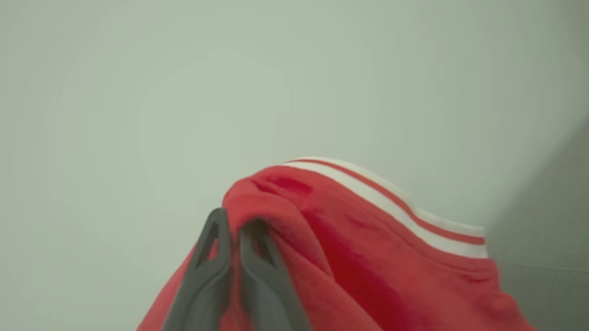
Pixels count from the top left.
how much deeper in the frame is the spot at (x=450, y=156) than the spot at (x=155, y=126)
No need to be exact.

26 centimetres.

From this vantage point, how far off is the spot at (x=181, y=70)? No need to be exact.

42 centimetres.

Given the spot at (x=72, y=307) and the spot at (x=439, y=6), return the one farther from the camera.

The spot at (x=439, y=6).

Depth of the spot at (x=41, y=295) from the viewer? No need to be exact.

33 centimetres.

Where along the depth axis is the spot at (x=467, y=197), counting from the camera? No need to be exact.

68 centimetres.

